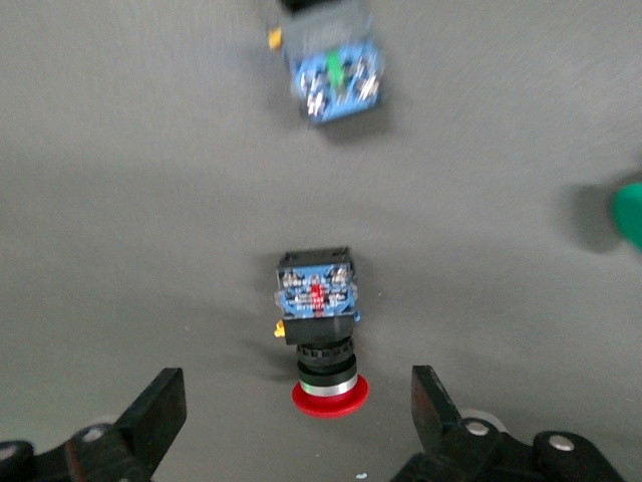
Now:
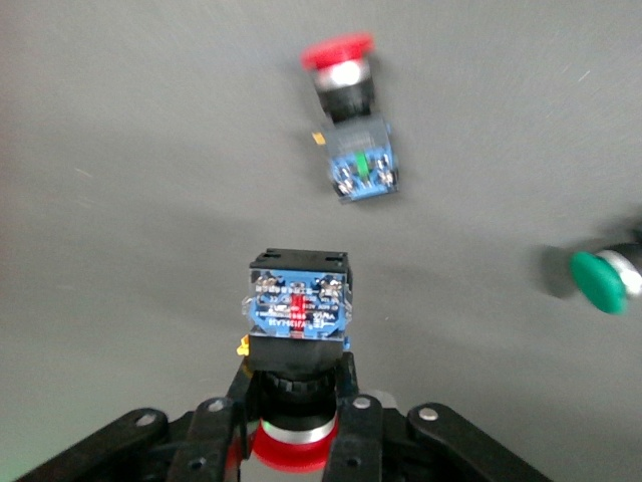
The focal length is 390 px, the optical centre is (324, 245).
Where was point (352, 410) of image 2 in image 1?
on the gripper
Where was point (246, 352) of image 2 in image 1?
moved
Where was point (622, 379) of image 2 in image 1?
out of view
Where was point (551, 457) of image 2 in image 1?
hidden
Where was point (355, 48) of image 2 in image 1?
out of view
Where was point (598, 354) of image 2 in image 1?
out of view
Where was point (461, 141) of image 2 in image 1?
[464, 46]
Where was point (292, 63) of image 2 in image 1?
out of view
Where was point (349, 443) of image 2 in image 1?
on the gripper
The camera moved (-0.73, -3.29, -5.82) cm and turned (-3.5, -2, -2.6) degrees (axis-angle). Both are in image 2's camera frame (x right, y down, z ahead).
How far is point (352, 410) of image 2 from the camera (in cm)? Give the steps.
Match in image 1: it moves with the camera, so can't triangulate
Estimated depth: about 11.5 cm
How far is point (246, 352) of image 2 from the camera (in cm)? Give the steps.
Match in image 1: it moved, so can't triangulate
Estimated depth: about 14.6 cm
